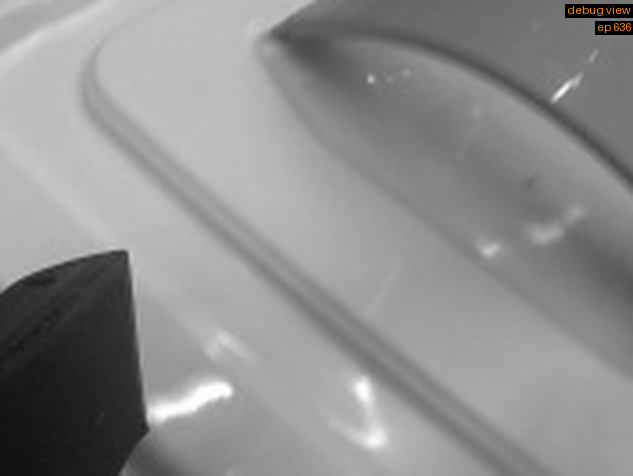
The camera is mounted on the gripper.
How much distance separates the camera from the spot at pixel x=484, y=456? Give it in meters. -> 0.132
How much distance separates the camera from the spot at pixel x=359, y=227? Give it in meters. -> 0.156
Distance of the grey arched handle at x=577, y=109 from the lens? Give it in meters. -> 0.115
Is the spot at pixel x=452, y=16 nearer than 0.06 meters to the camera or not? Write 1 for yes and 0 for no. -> 0
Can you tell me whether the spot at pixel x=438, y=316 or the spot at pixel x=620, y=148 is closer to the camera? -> spot at pixel x=620, y=148
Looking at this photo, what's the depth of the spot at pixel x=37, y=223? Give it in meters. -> 0.147
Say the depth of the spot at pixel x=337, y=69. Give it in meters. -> 0.180
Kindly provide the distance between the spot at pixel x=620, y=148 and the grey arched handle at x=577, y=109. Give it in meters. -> 0.009
